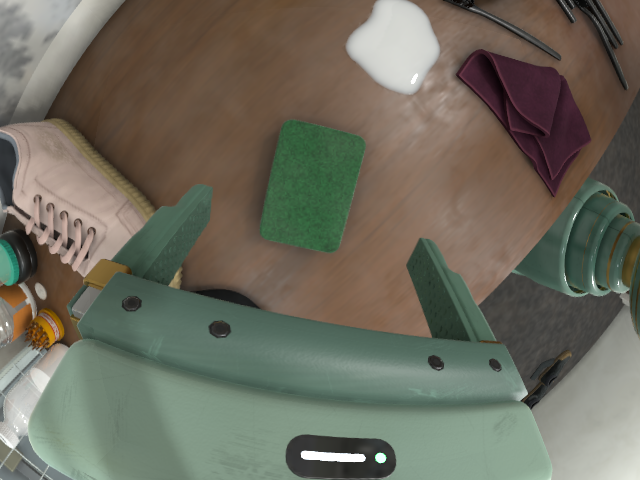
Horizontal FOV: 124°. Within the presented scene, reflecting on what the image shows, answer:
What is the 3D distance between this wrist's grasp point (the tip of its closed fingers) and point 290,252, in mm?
118

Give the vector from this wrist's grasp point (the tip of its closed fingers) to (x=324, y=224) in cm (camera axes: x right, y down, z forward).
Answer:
(0.6, -0.6, 7.5)

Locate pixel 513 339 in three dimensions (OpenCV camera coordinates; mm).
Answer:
(1019, 524, 1270)

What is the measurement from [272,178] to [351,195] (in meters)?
0.061

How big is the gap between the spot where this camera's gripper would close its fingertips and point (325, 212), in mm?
74

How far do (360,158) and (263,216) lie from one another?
86mm

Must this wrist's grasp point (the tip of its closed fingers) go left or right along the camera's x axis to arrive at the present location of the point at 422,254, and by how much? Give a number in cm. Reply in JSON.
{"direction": "right", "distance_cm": 5.5}

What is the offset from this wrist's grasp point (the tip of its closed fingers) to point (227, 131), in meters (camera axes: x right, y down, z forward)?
(-0.076, -0.086, 0.079)

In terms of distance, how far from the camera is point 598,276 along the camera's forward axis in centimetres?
47.6

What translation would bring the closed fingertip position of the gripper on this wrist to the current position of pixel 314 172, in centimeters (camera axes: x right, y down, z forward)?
(-0.2, -4.4, 6.3)

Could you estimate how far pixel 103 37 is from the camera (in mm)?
190

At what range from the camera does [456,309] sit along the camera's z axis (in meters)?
0.107

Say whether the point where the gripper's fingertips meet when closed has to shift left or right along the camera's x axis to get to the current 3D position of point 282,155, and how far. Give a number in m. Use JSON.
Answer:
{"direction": "left", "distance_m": 0.025}

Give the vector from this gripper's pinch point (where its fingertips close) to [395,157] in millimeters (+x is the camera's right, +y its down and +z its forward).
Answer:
(68, -66, 94)

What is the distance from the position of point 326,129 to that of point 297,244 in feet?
0.297

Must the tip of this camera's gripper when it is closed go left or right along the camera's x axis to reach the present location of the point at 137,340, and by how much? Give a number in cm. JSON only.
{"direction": "left", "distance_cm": 3.3}

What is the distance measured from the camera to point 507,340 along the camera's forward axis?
1.267 m

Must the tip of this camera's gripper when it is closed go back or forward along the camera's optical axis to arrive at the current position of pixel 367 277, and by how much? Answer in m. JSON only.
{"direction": "forward", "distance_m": 0.126}

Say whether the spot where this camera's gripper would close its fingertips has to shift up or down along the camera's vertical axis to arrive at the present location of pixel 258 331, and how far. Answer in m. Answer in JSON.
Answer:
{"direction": "down", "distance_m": 0.025}

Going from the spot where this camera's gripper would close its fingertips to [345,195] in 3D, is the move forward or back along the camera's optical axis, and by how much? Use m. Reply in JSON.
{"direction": "forward", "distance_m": 0.069}
